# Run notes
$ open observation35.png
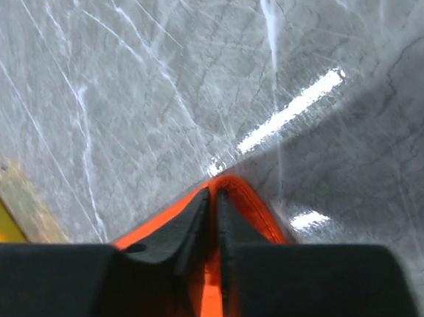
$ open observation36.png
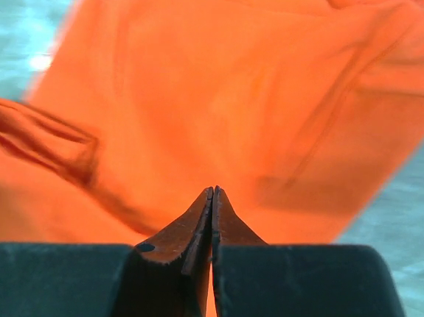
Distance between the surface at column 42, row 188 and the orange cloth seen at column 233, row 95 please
About 15.4 centimeters
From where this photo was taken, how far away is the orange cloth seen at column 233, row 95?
About 19.4 centimeters
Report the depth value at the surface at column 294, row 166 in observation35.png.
About 12.5 centimeters
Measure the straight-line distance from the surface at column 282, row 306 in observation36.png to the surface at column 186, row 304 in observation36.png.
About 3.7 centimeters
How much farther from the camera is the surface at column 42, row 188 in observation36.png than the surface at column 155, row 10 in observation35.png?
7.4 centimeters
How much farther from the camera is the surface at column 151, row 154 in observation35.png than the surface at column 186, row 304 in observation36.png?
13.3 centimeters
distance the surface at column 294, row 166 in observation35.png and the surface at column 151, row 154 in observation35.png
About 10.2 centimeters
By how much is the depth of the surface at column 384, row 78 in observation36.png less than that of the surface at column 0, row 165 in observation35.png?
31.8 centimeters
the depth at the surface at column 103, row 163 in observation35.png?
About 24.5 centimeters
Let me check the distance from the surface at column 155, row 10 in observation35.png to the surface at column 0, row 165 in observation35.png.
About 49.6 centimeters
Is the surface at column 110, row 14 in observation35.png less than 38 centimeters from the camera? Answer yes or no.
Yes
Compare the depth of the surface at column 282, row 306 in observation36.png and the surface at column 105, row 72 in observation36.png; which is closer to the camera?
The surface at column 282, row 306 in observation36.png
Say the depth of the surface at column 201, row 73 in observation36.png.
About 19.3 centimeters
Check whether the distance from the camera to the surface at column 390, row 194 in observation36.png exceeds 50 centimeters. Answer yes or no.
No
